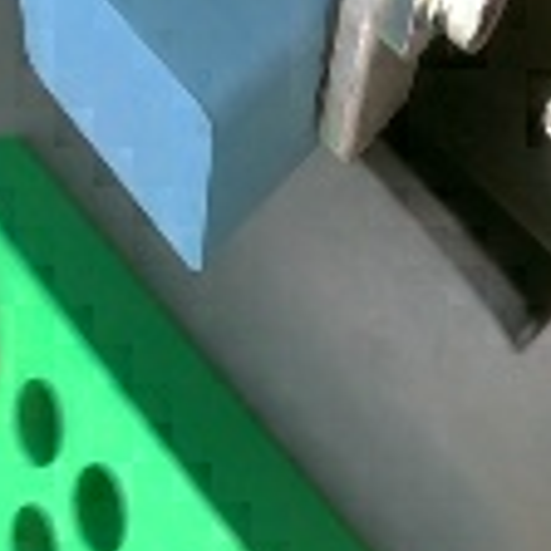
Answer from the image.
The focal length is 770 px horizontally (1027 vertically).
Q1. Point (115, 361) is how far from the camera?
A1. 250mm

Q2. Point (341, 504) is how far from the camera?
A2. 263mm

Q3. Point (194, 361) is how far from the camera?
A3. 278mm

